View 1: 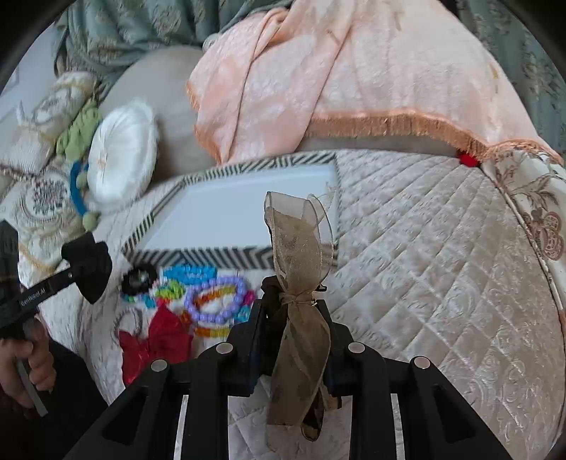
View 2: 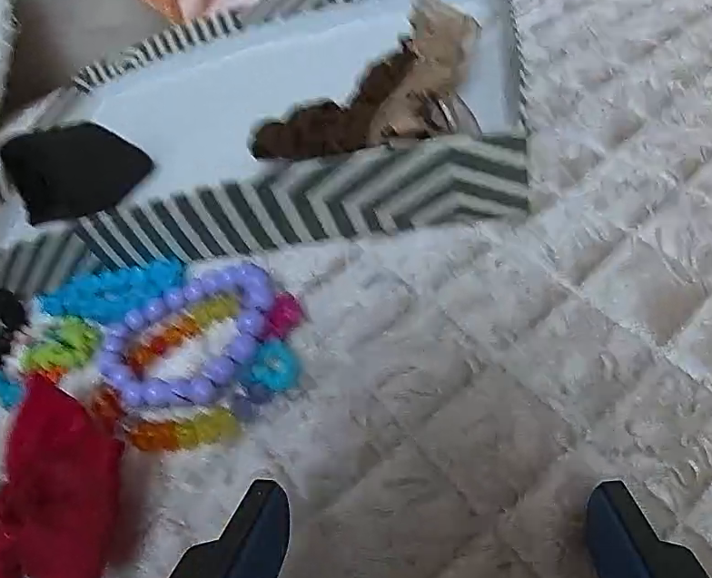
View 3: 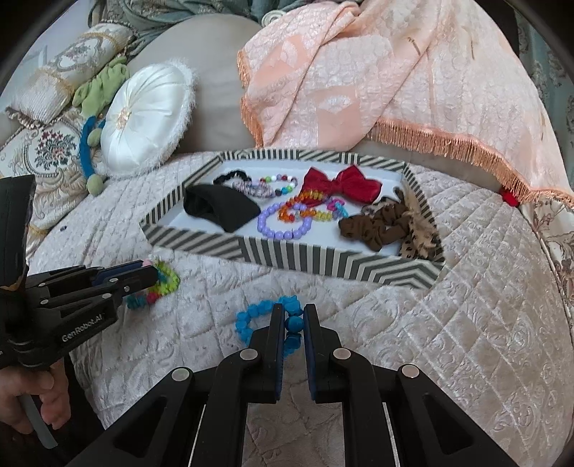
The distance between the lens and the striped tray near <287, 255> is 18.8 cm.
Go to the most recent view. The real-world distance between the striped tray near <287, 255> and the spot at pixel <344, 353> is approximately 12.0 cm.
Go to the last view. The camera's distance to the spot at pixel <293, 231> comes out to 23.1 cm.
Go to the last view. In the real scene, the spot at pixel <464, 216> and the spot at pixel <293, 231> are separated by 26.4 cm, point to point.
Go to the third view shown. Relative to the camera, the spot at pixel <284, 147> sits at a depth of 45.9 cm.
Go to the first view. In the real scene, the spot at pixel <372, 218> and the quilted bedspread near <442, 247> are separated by 9.7 cm, point to point.
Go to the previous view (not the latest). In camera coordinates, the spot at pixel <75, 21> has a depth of 56.6 cm.
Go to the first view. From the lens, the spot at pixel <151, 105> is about 48.5 cm away.
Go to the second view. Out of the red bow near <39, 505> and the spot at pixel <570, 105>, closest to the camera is the red bow near <39, 505>.
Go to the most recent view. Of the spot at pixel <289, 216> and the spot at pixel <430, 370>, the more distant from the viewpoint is the spot at pixel <289, 216>.
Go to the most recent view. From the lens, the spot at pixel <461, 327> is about 14.3 cm away.
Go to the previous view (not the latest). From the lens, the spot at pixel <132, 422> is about 17.2 cm away.
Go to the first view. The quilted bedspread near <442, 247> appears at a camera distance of 19.9 cm.
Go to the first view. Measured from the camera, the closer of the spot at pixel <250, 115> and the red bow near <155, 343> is the red bow near <155, 343>.
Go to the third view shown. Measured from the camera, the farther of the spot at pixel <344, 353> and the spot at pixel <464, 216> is the spot at pixel <464, 216>.
